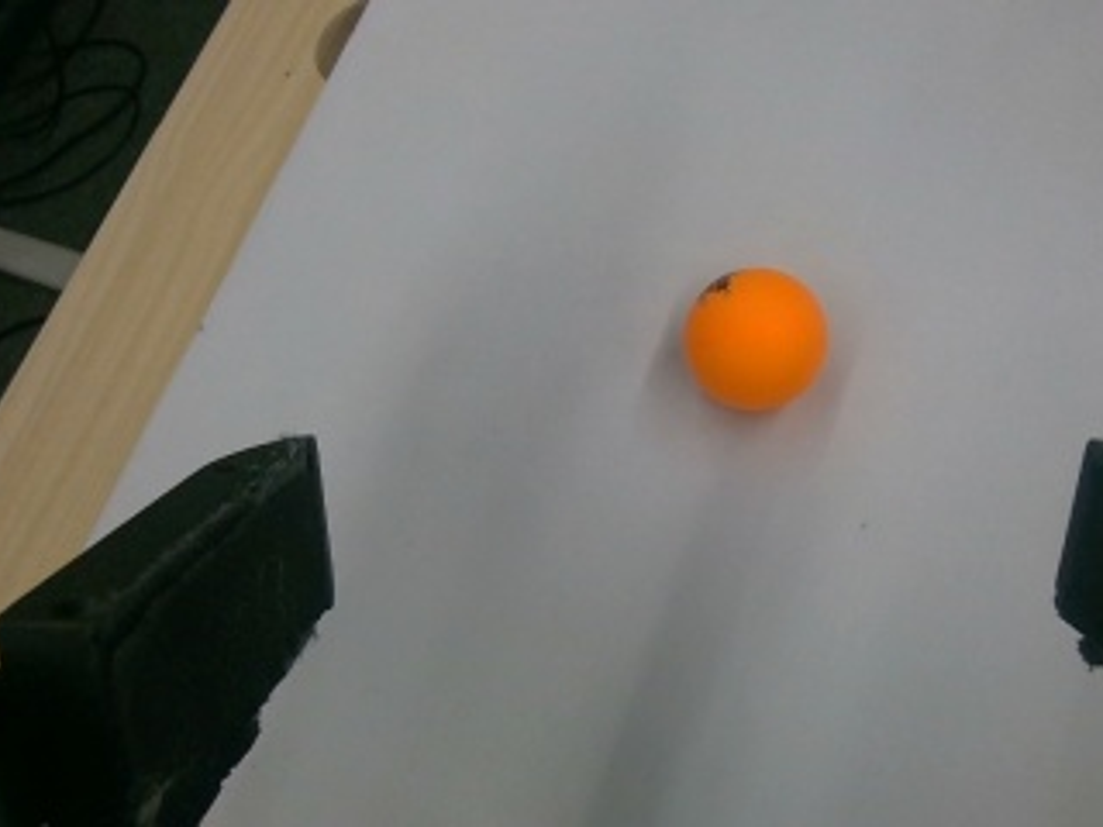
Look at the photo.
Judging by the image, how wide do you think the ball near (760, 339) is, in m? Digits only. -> 0.038
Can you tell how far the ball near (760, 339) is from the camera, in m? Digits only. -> 0.198
